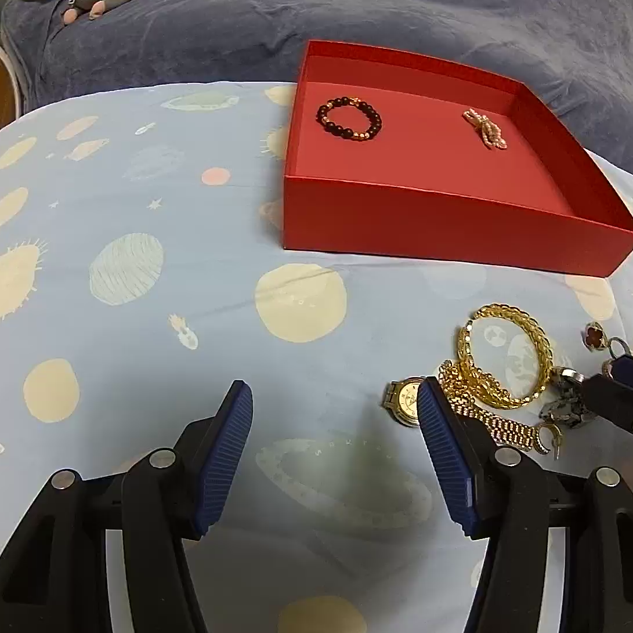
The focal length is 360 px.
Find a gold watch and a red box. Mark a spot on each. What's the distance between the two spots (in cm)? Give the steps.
Gold watch: at (400, 400), depth ≈ 14.9 cm
Red box: at (422, 190), depth ≈ 16.0 cm
Difference across the image ≈ 9.5 cm
Depth difference = 16.0 - 14.9 = 1.1 cm
Straight-line distance = √(difference across the image² + depth difference²) = √(9.5² + 1.1²) = 9.6 cm
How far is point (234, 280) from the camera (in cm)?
17.9
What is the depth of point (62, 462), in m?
0.114
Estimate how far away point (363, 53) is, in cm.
29.5
